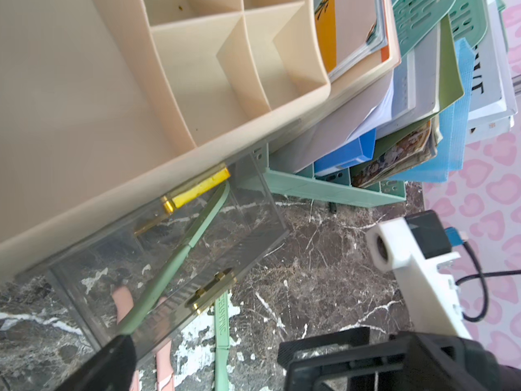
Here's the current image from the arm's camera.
Measured from the fingertips, the beige organizer near (84, 72) is 13.7 cm away.
